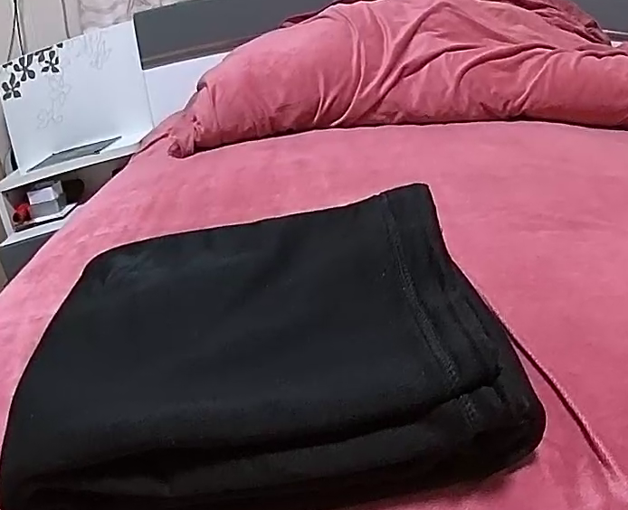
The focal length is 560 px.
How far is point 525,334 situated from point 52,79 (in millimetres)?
1920

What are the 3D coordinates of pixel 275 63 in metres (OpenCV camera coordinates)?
(-0.085, -0.422, 1.169)

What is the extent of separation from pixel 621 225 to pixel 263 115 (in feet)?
2.556

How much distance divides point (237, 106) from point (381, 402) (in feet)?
3.317

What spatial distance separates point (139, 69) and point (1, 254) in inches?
30.10

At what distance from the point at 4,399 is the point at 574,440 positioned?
1.450ft

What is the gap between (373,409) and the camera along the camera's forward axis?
0.245m

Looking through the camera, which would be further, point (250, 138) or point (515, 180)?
point (250, 138)

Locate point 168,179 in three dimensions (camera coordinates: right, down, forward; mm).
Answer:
(-257, -144, 982)

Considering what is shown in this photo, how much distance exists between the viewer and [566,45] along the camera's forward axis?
1276 millimetres

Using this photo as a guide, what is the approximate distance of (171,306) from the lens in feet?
1.114

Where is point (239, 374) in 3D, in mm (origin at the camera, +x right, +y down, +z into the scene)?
(-38, 60, 277)

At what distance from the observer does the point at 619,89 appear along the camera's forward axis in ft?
3.623

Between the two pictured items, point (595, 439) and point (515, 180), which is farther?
point (515, 180)

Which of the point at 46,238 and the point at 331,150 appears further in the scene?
the point at 46,238

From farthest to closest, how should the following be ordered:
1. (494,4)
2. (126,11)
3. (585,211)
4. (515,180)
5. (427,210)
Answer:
(126,11), (494,4), (515,180), (585,211), (427,210)

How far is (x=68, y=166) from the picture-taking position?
1714 mm

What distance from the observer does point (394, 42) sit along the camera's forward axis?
1.197 m

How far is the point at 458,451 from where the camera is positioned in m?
0.249

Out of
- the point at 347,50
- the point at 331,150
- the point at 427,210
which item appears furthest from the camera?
the point at 347,50

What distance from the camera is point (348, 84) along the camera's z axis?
3.788ft

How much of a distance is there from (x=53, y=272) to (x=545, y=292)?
573mm

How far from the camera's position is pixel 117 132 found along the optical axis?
74.65 inches
